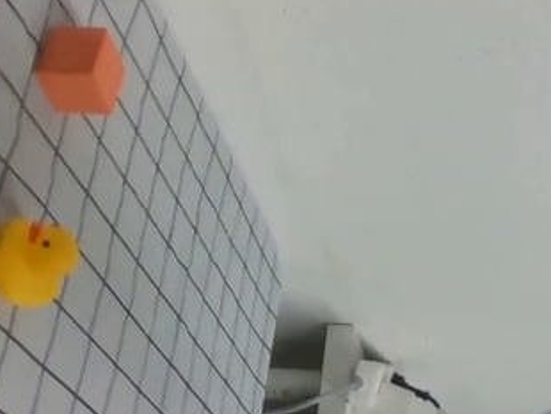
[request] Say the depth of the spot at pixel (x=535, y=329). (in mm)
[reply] 1165 millimetres.
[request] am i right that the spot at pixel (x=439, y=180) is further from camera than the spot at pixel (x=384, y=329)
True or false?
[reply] False.
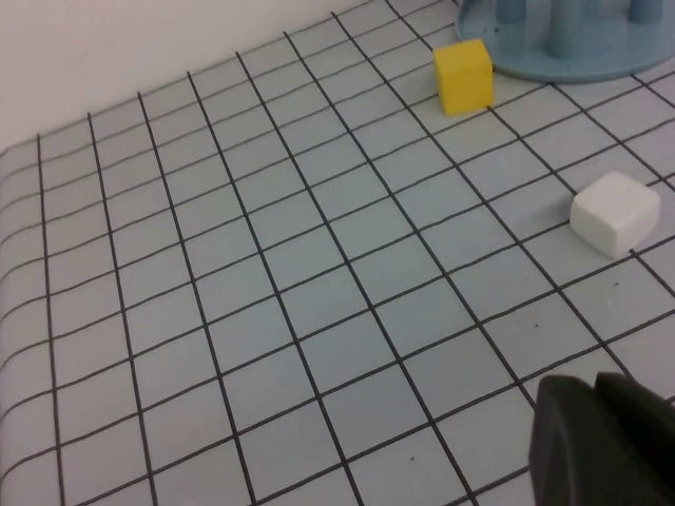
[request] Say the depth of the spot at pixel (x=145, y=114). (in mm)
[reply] 613 millimetres.
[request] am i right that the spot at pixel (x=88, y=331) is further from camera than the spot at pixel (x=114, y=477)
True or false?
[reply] True.
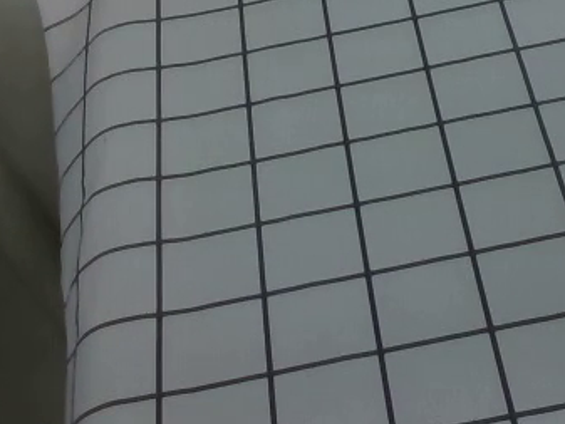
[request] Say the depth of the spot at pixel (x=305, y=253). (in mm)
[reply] 508 millimetres.
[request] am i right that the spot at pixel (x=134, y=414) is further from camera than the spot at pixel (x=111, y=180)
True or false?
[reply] False.
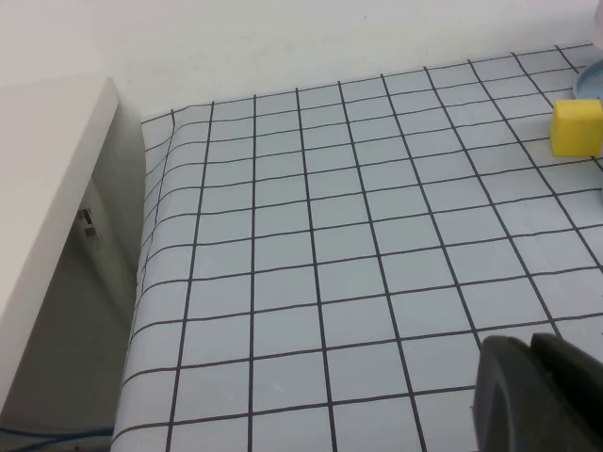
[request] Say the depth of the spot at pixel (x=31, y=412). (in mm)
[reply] 1087 millimetres.
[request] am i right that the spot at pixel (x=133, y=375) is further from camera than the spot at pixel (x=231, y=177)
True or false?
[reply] False.
